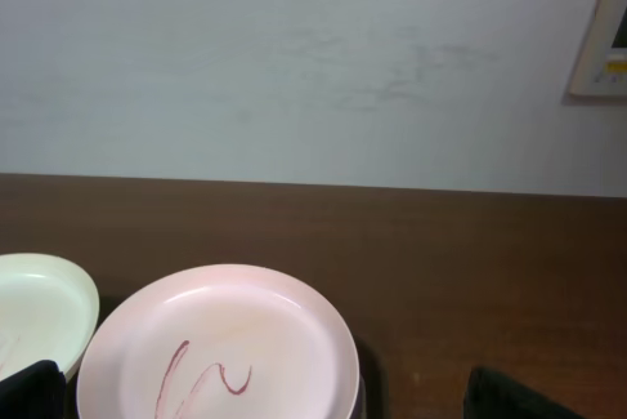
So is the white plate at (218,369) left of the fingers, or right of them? left
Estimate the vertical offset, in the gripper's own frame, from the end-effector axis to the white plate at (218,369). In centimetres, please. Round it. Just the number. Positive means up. -14
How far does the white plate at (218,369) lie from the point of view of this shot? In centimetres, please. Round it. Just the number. 29
